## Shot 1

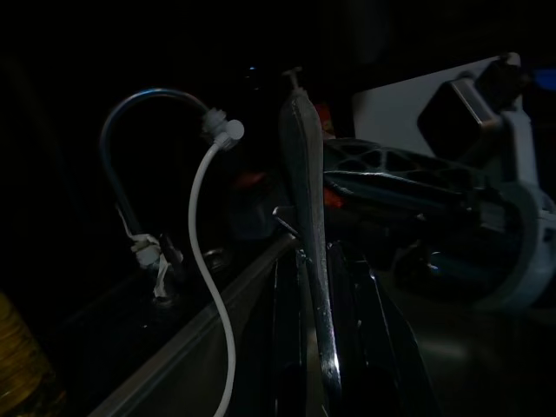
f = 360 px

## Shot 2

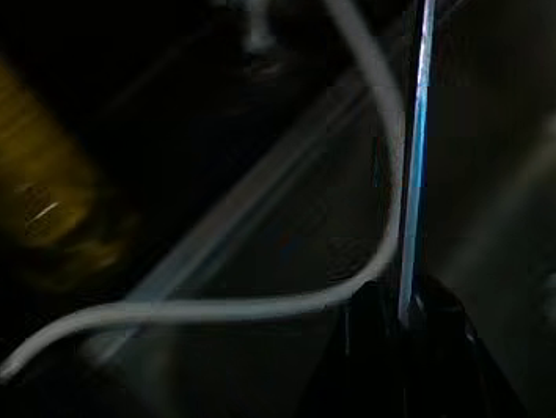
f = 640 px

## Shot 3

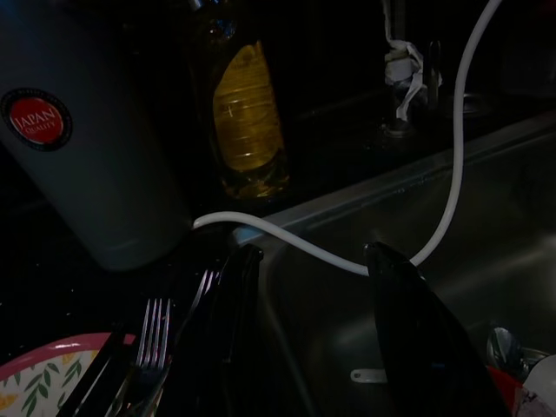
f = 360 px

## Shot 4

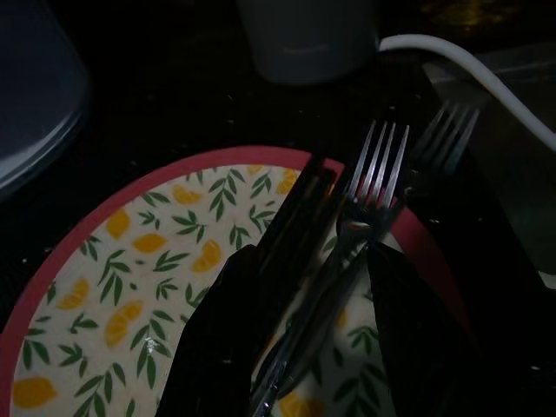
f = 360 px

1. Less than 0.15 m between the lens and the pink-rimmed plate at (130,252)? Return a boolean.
false
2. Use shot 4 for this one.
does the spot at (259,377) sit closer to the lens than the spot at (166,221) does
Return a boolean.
true
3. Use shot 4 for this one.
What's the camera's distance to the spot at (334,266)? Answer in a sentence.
From where the picture was taken, the spot at (334,266) is about 0.175 m away.
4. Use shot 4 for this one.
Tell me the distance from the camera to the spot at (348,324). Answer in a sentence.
In camera coordinates, the spot at (348,324) has a depth of 0.162 m.
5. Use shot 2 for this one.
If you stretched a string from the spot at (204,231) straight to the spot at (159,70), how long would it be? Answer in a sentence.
Between the spot at (204,231) and the spot at (159,70), the distance is 0.146 m.
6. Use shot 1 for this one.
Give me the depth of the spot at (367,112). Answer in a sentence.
From the lens, the spot at (367,112) is about 0.810 m away.
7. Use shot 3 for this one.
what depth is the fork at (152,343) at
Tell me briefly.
The camera depth at the fork at (152,343) is 0.237 m.
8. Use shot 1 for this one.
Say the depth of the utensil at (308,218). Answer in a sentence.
From the lens, the utensil at (308,218) is about 0.103 m away.
